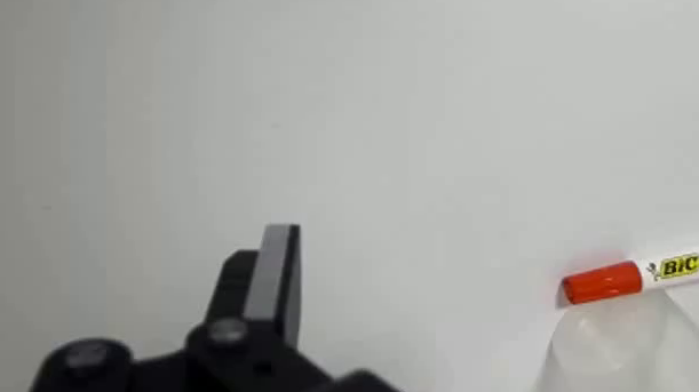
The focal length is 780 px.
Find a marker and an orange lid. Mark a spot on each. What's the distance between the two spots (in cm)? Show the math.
Marker: pixel (697, 263), depth: about 41.9 cm
Orange lid: pixel (601, 284), depth: about 41.4 cm
Difference in the image plane: about 5.4 cm
Depth difference = 41.9 - 41.4 = 0.5 cm
Distance = sqrt(difference in the image plane^2 + depth difference^2) = sqrt(5.4^2 + 0.5^2) = 5.4 cm
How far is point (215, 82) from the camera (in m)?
0.315
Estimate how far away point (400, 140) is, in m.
0.350
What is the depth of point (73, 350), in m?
0.112
